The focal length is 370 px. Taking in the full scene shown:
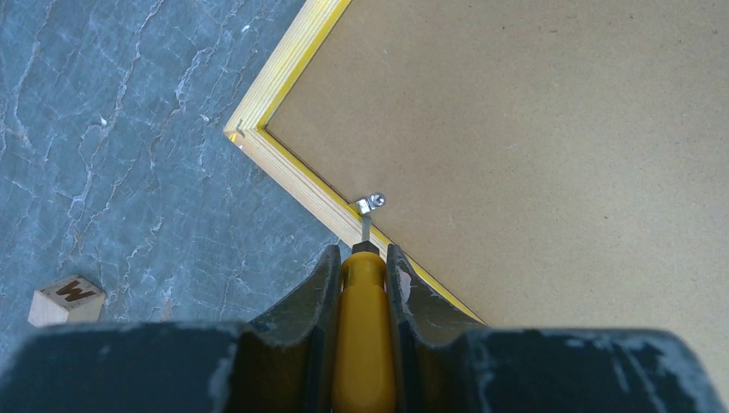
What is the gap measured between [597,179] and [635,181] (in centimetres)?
1.7

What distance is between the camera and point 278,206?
0.23 metres

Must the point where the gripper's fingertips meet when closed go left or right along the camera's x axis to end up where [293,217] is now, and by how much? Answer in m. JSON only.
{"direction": "left", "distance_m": 0.046}

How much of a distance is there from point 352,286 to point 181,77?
20.0 cm

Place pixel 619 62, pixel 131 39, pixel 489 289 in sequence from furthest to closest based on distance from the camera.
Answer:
pixel 131 39
pixel 489 289
pixel 619 62

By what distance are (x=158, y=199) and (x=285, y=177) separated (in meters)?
0.11

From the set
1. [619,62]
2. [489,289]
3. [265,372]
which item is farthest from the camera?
[489,289]

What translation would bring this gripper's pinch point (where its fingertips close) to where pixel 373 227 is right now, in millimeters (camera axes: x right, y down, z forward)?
(4, -7, 63)

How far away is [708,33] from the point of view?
6.20 inches

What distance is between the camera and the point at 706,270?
17.7 cm

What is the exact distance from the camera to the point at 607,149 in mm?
176

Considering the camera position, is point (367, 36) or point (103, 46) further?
point (103, 46)

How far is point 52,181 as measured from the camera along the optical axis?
271 mm

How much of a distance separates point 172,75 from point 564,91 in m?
0.23

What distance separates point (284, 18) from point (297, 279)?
0.513 ft

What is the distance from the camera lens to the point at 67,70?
0.812 feet

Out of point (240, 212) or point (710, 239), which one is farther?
point (240, 212)

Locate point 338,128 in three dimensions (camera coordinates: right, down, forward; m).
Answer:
(-0.018, -0.044, 0.205)

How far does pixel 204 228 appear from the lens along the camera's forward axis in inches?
9.83

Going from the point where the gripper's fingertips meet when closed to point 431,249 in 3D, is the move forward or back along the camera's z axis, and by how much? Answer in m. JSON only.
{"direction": "forward", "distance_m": 0.058}

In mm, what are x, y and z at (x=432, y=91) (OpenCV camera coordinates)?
(32, -59, 189)

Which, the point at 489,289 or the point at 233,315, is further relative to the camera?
the point at 233,315

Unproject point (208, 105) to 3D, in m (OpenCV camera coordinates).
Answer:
(-0.101, -0.063, 0.230)

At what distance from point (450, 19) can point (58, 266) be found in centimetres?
33.3

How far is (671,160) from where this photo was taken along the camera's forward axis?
6.72 inches

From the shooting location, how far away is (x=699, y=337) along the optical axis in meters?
0.18

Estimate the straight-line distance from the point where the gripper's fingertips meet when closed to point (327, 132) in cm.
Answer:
8.7
